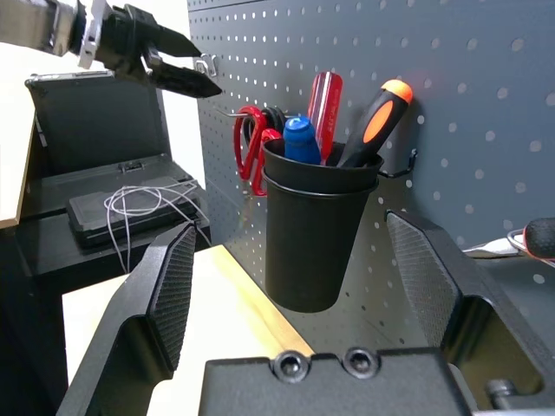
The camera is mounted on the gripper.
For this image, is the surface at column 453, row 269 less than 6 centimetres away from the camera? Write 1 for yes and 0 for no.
0
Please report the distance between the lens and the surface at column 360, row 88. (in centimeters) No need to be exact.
26
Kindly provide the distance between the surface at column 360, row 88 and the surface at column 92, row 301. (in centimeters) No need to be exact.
47
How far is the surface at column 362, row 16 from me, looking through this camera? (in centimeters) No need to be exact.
24
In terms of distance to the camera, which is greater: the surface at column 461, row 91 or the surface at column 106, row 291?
surface at column 106, row 291
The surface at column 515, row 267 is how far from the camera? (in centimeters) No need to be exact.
19
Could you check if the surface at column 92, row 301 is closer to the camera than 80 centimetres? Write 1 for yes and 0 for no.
1
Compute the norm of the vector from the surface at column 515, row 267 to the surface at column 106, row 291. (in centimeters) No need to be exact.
52
